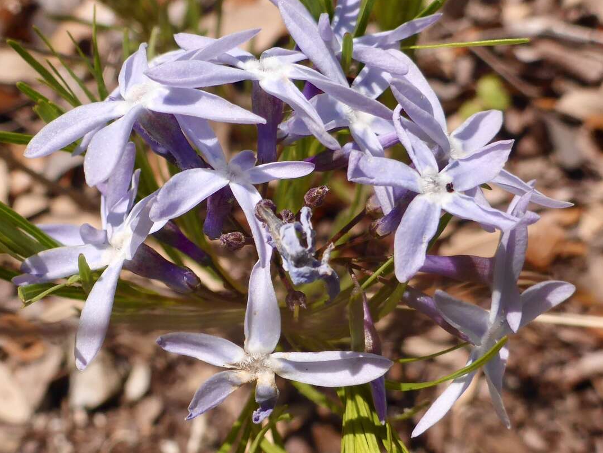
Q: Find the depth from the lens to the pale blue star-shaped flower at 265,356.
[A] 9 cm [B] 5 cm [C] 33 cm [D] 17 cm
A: A
